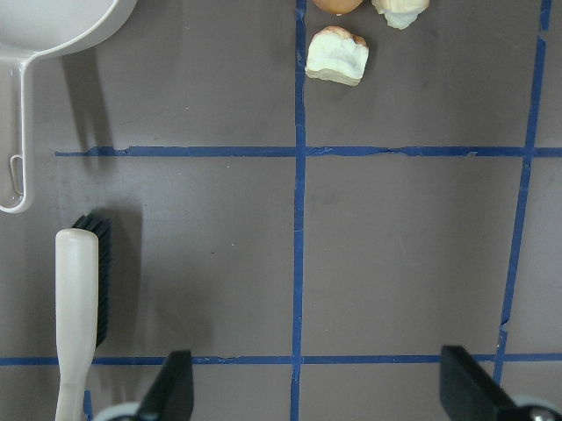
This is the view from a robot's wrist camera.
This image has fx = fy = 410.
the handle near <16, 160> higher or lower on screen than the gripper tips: higher
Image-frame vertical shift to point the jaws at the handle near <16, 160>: up
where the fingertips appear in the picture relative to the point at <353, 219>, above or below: below
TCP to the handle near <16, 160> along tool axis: 19.4 centimetres
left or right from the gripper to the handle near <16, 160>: left
